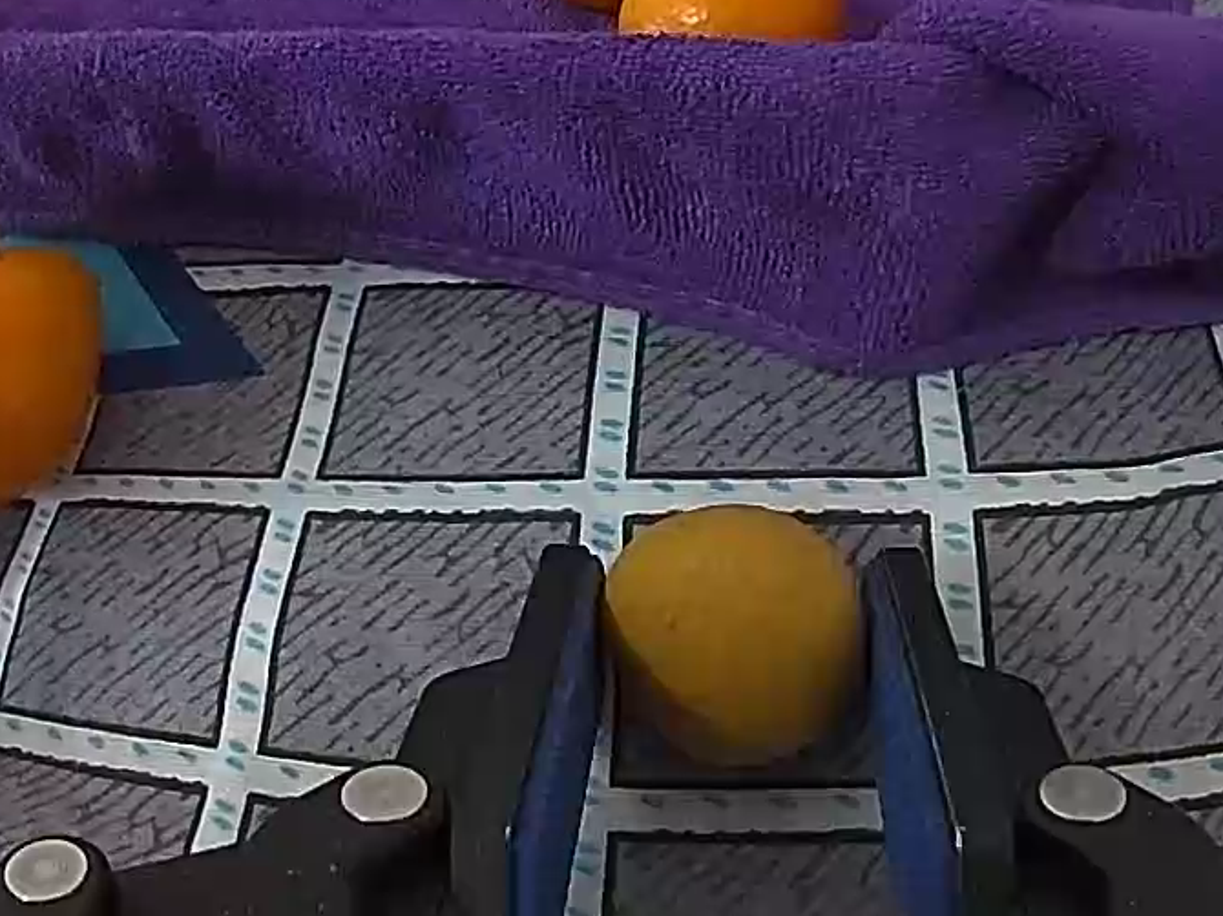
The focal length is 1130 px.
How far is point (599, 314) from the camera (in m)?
0.157
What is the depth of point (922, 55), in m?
0.131
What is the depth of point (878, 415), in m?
0.143
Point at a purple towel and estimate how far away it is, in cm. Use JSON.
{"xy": [329, 70], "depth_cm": 14.4}
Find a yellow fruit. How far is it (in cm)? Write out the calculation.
Position in the image: (734, 614)
Edges: (713, 506), (765, 762)
Apparent span = √((765 − 713)² + (762 − 506)²) = 261 px
Real span ≈ 2.6 cm
Depth = focal length × real span ÷ apparent span = 1130 × 2.6 ÷ 261 = 11.3 cm
